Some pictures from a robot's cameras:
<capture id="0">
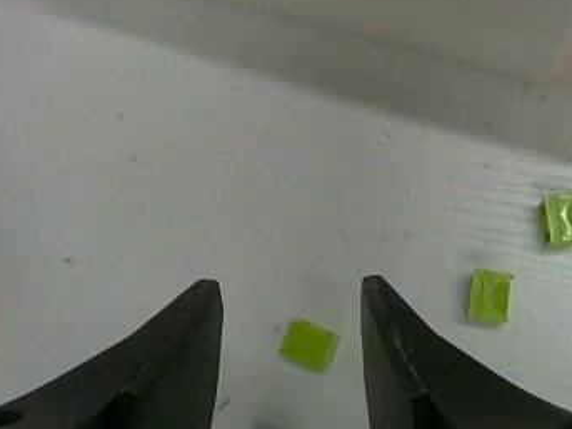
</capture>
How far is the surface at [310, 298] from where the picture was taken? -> 24.4 centimeters
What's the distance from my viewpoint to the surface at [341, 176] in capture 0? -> 24.9 centimeters
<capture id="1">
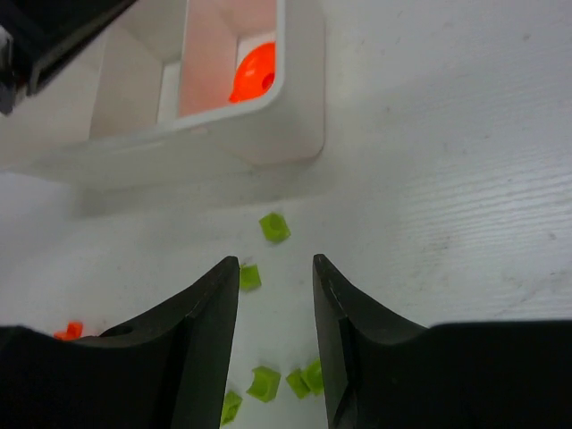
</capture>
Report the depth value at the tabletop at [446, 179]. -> 21.3 centimeters
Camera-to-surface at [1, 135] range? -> 28.4 centimeters
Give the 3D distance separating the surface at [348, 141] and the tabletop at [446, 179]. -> 7.0 centimeters
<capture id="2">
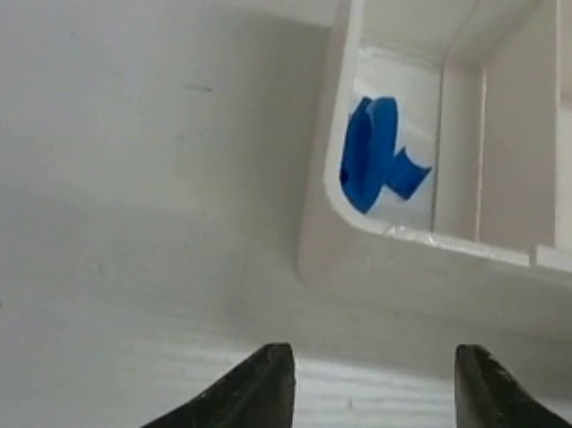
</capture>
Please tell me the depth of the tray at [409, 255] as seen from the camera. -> 22.0 centimeters
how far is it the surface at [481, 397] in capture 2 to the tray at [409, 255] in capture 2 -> 11.6 centimeters
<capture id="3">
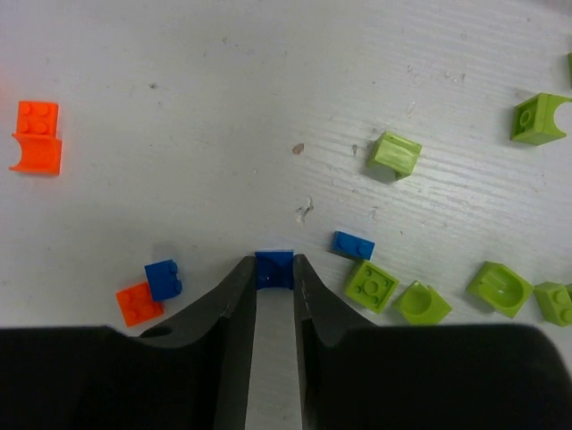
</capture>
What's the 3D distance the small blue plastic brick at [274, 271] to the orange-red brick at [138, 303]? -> 6.1 centimeters
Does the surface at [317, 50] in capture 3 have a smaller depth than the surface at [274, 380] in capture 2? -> No
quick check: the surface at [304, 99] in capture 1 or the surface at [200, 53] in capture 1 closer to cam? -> The surface at [304, 99] in capture 1
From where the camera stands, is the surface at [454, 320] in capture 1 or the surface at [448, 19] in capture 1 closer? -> The surface at [454, 320] in capture 1
